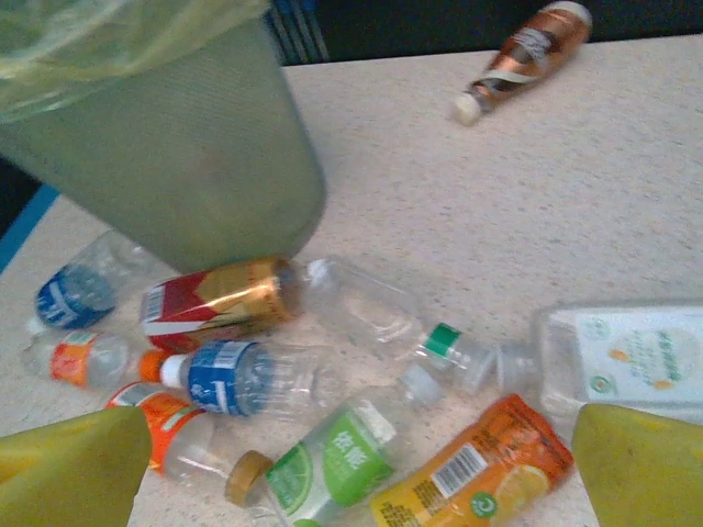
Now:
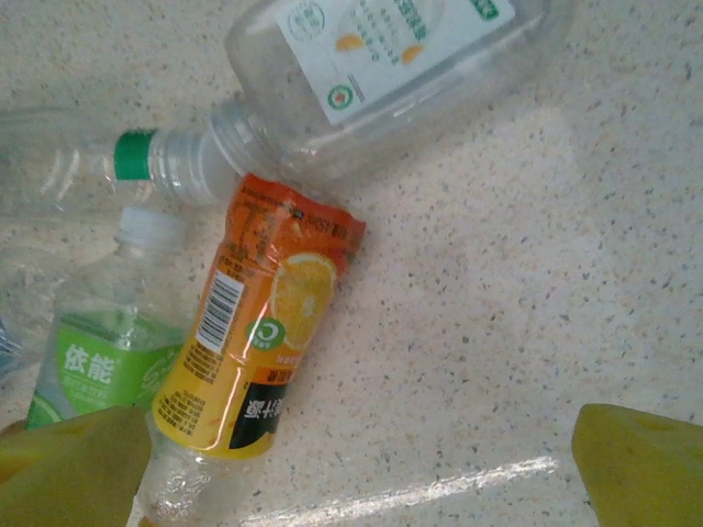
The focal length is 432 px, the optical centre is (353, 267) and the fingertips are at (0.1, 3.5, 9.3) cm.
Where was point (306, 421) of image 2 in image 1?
out of view
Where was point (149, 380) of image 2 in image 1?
[372, 483]
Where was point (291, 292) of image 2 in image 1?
[515, 488]
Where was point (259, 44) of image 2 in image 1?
[556, 326]
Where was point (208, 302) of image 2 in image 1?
[452, 459]
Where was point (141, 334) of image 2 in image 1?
[388, 450]
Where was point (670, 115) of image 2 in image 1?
out of view
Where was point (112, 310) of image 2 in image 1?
[382, 424]
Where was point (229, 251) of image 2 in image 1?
[483, 436]
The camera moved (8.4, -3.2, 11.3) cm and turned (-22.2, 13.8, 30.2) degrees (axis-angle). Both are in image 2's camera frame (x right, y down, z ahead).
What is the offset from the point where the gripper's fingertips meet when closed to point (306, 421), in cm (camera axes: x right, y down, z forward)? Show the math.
Same point in image 1: out of view, so can't triangulate
Depth by eye ≈ 24.0 cm
Right of the camera = (x - centre x) * depth / focal length = (306 - 353) * 24.0 / 432 = -2.6 cm
Down from the camera = (y - centre y) * depth / focal length = (421 - 267) * 24.0 / 432 = 8.6 cm
From the fingertips = (right, down, depth) - fingertips = (-2.6, 8.6, 24.0) - (0.1, 3.5, 9.3) = (-2.7, 5.1, 14.7) cm
Is that point where the fingertips would close? no
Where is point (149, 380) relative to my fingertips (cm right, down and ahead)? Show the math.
Same point in image 1: (372, 483)
Lens distortion: small
Without the rotation = (372, 483) rotated by (22.2, -13.8, -30.2) degrees = (329, 297)
Shift in x = 329 - 149 = 180 px
Pixels from centre = 329 - 353 = -24 px
Depth = (focal length * move right - pixels from centre * move ahead) / shift = (432 * 8.4 - (-24) * 11.3) / 180 = (3628.8 - (-271.2)) / 180 = 3900 / 180 = 21.7 cm
Right of the camera = (x - centre x) * depth / focal length = (149 - 353) * 21.7 / 432 = -10.2 cm
Down from the camera = (y - centre y) * depth / focal length = (380 - 267) * 21.7 / 432 = 5.7 cm
From the fingertips = (right, down, depth) - fingertips = (-10.2, 5.7, 21.7) - (0.1, 3.5, 9.3) = (-10.3, 2.2, 12.4) cm
Is that point where the fingertips would close? no
